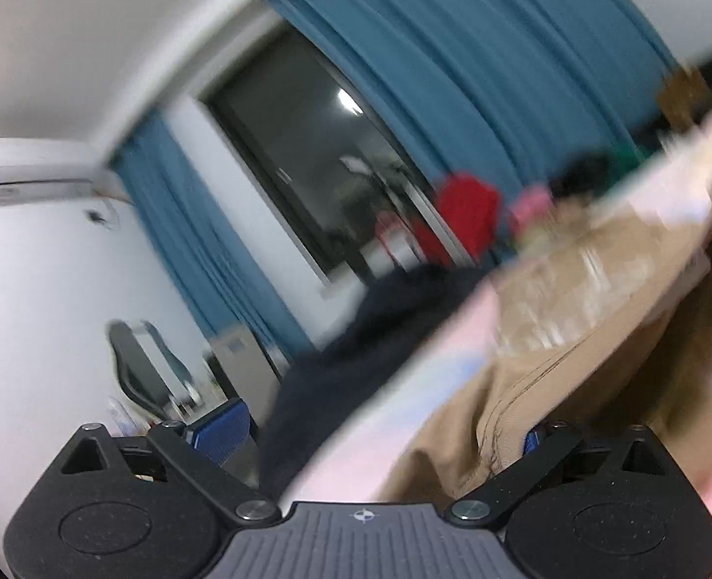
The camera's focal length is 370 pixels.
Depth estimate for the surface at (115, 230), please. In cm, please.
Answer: Estimated at 177.0 centimetres.
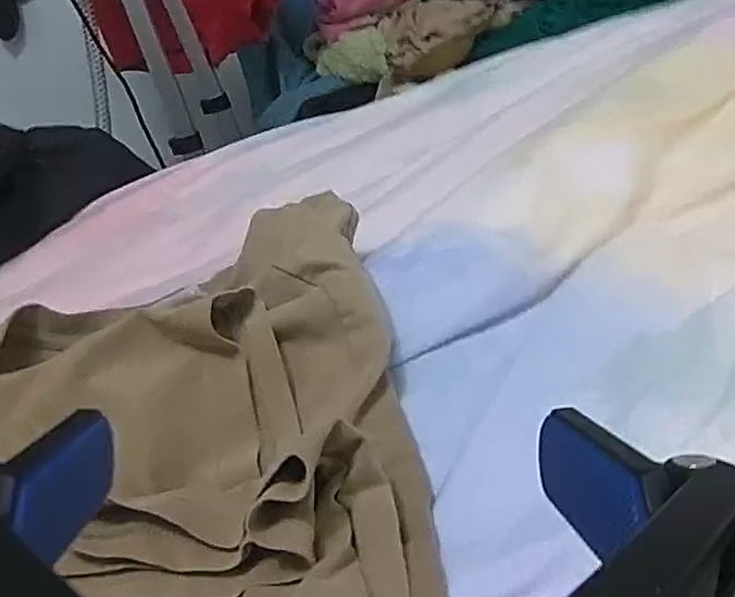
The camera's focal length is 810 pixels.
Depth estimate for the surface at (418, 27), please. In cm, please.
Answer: Estimated at 125.2 centimetres.
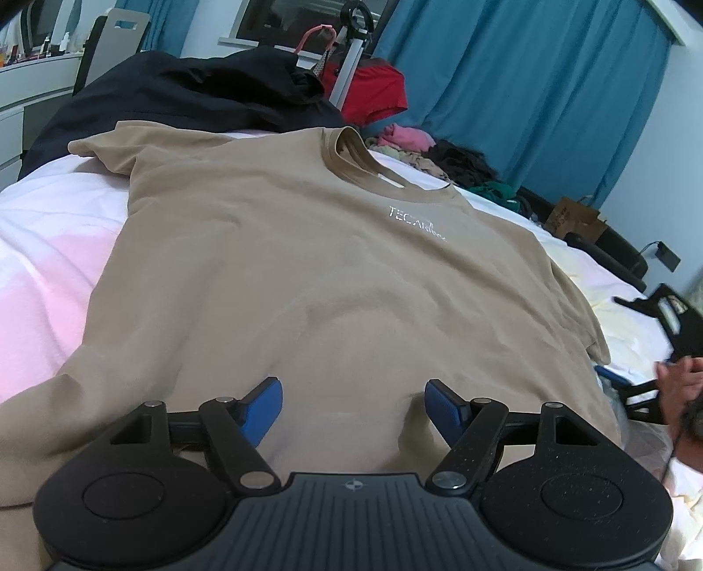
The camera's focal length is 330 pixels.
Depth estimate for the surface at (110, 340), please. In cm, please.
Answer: Estimated at 12.5 centimetres.
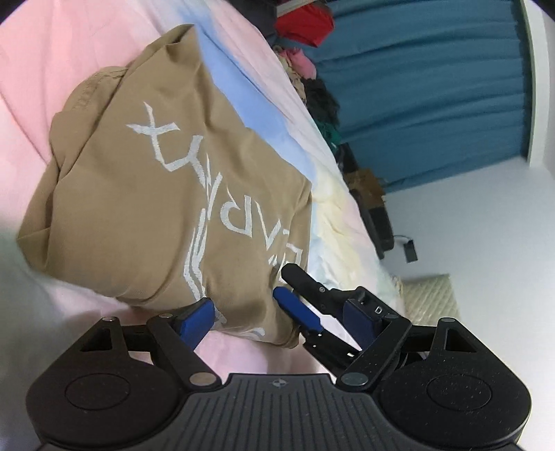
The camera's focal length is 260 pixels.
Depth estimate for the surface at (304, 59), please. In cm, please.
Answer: Estimated at 116.3 centimetres.
